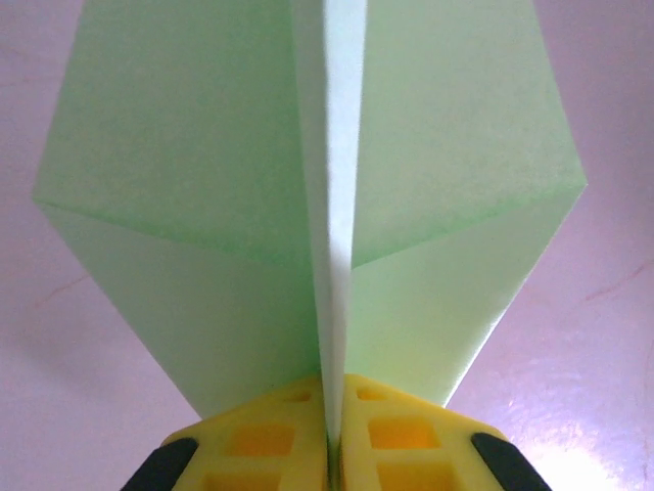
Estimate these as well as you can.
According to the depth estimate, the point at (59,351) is 4 in from the camera.
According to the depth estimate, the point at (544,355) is 6 in from the camera.
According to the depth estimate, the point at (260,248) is 3 in from the camera.
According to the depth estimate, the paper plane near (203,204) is 3 in from the camera.
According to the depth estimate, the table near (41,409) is 4 in from the camera.
